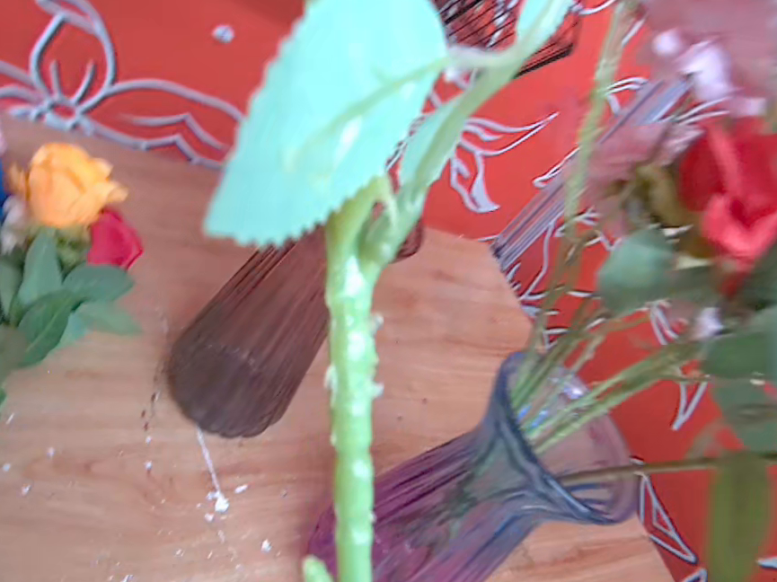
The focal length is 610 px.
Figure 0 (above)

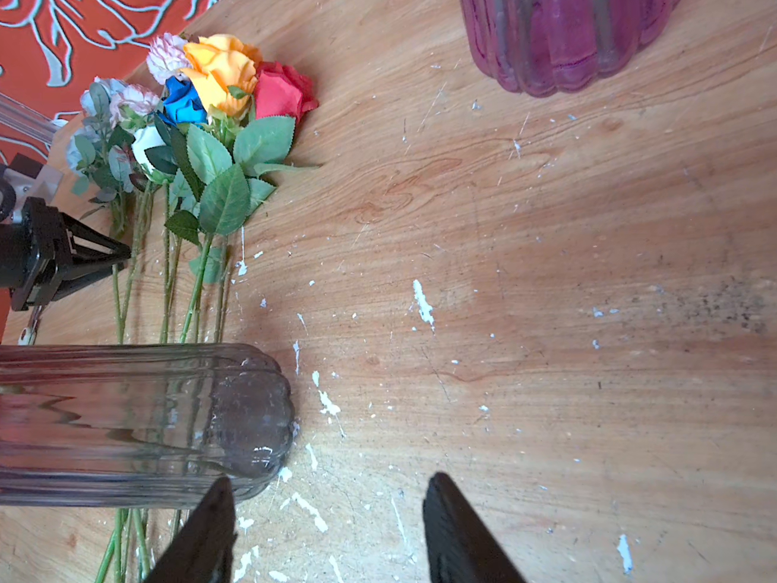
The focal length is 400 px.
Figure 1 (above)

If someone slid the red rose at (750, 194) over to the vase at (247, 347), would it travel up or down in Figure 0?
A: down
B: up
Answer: A
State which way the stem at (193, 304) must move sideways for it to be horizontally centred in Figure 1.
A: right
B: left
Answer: A
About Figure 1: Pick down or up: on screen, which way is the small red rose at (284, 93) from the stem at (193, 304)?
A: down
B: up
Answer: B
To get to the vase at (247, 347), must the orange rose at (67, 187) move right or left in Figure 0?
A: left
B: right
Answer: B
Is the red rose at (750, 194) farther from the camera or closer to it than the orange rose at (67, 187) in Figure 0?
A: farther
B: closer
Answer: B
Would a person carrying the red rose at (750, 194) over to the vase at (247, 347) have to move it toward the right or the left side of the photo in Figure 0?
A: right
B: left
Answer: B
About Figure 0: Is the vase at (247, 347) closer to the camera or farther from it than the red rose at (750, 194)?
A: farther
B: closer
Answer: A
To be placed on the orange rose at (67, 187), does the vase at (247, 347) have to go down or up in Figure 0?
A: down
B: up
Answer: B
